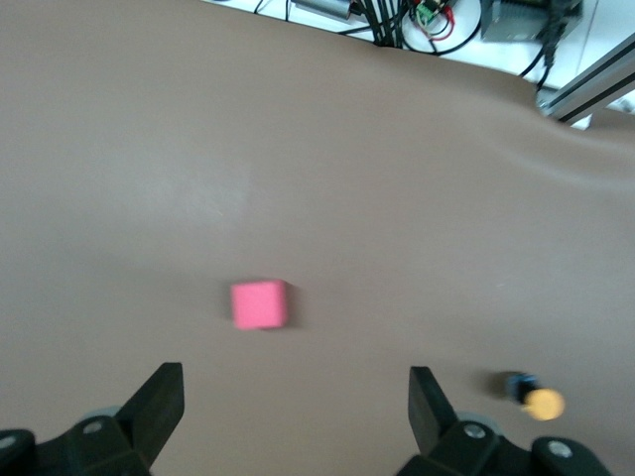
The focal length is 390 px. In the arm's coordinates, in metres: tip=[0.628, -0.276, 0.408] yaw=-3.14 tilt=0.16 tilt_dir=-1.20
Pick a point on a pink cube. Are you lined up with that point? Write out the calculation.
Pink cube: pixel (259, 302)
Where the gripper would land: (331, 301)
Gap right in the image ≈ -0.096 m
Gap up in the image ≈ 0.004 m
Image right, in the arm's axes = (cos(yaw), sin(yaw)) = (cos(-3.14), sin(-3.14)) = (-1.000, -0.002)
Image up, in the arm's axes = (-sin(yaw), cos(yaw)) = (0.002, -1.000)
Move = gap right · image right + gap up · image up = -0.096 · (-1.000, -0.002) + 0.004 · (0.002, -1.000) = (0.096, -0.004) m
Target = tip + move = (0.628, -0.276) + (0.096, -0.004) = (0.724, -0.280) m
Distance to move = √(0.096² + (-0.004)²) = 0.096 m
Lined up (within 0.02 m)? 0.096 ≥ 0.02, so no
